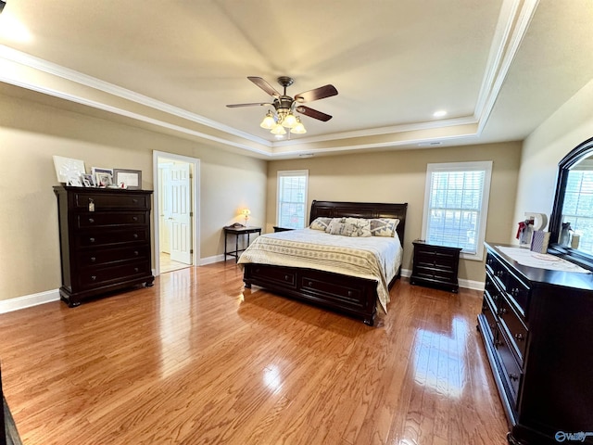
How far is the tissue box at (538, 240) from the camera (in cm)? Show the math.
Edge pixels: (542, 230), (538, 253)
Physical size ≈ 21.3 cm
Size in the image = √((542 - 538)² + (253 - 230)²) = 23 px
Focal length ≈ 260 px
Depth = focal length × physical size / size in the image = 260 × 21.3 / 23 = 240.8 cm
